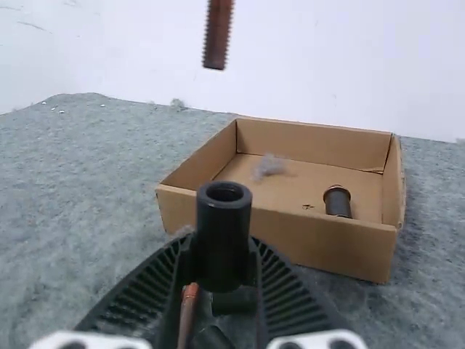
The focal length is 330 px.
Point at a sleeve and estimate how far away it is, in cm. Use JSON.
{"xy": [223, 219], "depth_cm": 10.2}
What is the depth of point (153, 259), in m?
0.100
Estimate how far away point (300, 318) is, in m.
0.081
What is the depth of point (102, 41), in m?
0.552
